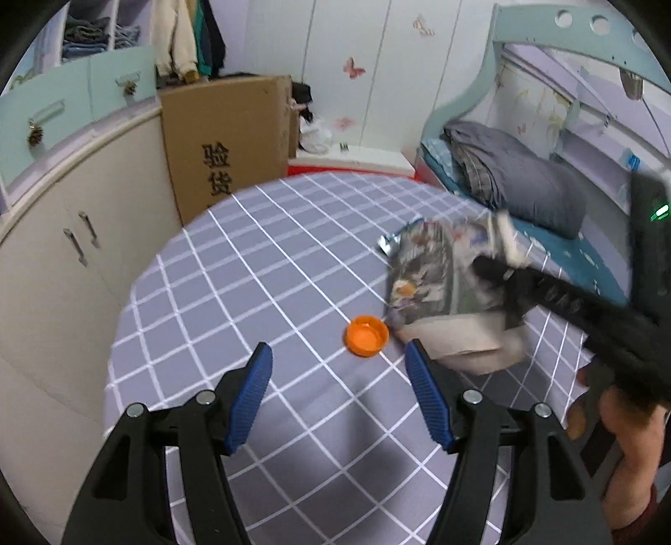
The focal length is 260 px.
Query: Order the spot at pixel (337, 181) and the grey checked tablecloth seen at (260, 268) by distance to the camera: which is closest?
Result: grey checked tablecloth seen at (260, 268)
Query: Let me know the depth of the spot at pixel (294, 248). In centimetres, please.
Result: 25.3
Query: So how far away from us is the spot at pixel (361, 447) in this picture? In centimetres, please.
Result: 13.6
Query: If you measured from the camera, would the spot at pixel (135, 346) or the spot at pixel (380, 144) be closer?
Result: spot at pixel (135, 346)
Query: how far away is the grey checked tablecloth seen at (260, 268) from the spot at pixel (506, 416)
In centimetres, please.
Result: 21.7
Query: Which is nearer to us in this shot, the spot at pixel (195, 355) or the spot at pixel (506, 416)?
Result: spot at pixel (506, 416)
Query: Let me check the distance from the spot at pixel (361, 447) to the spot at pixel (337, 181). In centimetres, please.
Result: 34.2
